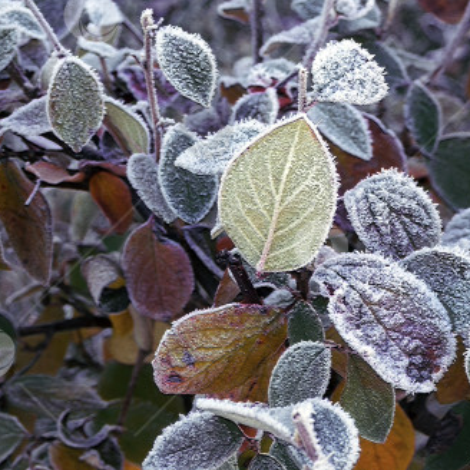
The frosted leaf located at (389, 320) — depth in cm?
46.5cm

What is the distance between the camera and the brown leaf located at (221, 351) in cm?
48.7cm

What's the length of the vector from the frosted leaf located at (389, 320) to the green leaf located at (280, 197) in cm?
4.6cm

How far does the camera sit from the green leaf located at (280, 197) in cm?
46.1cm

